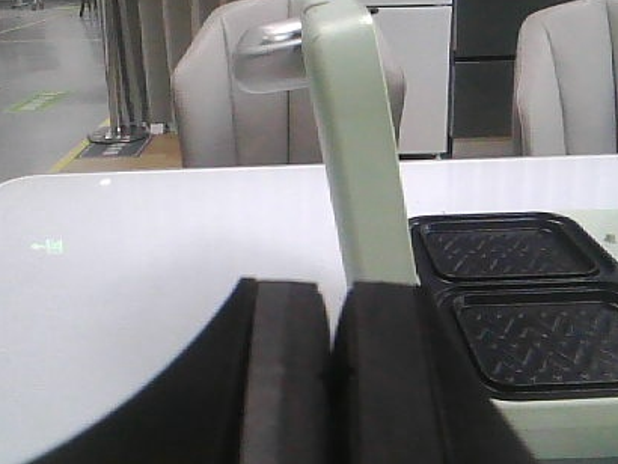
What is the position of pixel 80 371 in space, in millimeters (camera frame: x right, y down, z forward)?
(-155, 94, 522)

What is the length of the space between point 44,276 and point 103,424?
624 millimetres

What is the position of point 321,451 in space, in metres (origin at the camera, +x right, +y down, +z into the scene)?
(0.001, 0.023, 0.081)

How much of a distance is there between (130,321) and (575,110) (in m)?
1.052

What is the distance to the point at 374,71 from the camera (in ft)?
1.020

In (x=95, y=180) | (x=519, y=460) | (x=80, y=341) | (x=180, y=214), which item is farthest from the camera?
(x=95, y=180)

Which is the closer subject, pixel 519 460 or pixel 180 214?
pixel 519 460

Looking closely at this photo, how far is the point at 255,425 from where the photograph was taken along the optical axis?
0.275ft

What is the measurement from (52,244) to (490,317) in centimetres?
45.7

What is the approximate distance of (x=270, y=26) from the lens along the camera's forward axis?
1.217 ft

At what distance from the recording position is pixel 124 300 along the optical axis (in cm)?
61.9

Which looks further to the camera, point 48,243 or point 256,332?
point 48,243

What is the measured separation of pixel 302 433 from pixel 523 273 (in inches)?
17.53

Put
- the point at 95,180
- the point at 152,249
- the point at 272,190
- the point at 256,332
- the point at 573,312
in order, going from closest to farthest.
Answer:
the point at 256,332, the point at 573,312, the point at 152,249, the point at 272,190, the point at 95,180

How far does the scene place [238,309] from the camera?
0.354 feet

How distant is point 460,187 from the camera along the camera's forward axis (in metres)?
0.860

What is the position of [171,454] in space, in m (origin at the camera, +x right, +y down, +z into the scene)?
(-0.013, 0.021, 0.075)

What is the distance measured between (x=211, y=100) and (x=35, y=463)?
5.039ft

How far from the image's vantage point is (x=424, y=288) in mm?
113

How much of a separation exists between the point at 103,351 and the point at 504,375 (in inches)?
11.42

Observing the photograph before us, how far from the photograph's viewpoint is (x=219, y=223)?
77.0 centimetres

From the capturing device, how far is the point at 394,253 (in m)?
0.335

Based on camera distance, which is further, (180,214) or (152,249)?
(180,214)
